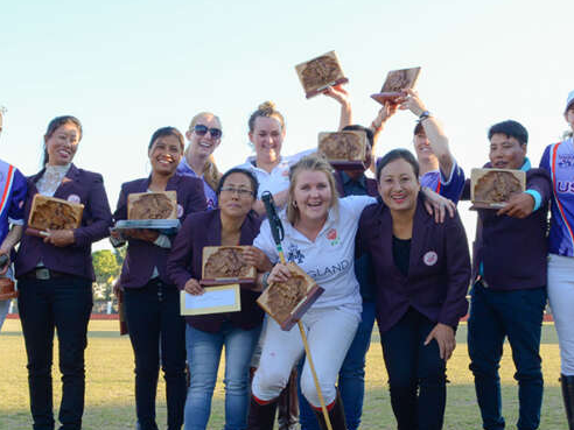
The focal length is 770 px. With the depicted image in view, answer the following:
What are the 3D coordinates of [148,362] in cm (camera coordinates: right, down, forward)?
(-100, 107, 567)

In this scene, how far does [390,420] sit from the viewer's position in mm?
7562

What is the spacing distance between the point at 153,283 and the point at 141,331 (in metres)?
0.35

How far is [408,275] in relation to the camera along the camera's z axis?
503 centimetres

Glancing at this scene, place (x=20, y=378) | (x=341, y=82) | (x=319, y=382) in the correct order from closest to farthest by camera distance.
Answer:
1. (x=319, y=382)
2. (x=341, y=82)
3. (x=20, y=378)

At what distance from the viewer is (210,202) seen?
6336 mm

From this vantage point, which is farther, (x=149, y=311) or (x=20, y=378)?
(x=20, y=378)

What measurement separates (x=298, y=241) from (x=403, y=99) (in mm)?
1657

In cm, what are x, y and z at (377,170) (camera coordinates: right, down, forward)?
(66, -32, 558)

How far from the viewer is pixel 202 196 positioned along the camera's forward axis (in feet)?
19.9

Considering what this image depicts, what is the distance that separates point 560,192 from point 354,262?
152cm

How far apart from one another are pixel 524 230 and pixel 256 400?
2171mm

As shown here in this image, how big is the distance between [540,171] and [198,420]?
2.90 m

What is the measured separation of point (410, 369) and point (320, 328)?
2.15ft

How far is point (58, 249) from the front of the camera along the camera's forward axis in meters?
5.61

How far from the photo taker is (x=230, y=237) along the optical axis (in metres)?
5.49

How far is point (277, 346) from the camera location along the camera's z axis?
5211 millimetres

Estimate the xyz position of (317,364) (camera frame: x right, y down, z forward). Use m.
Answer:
(0.20, 0.98, 5.10)

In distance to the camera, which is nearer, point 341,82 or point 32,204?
point 32,204

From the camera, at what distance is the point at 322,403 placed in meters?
5.06

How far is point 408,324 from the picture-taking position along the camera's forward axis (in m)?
5.08

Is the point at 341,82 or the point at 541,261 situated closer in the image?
the point at 541,261

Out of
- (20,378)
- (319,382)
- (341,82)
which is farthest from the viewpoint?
(20,378)
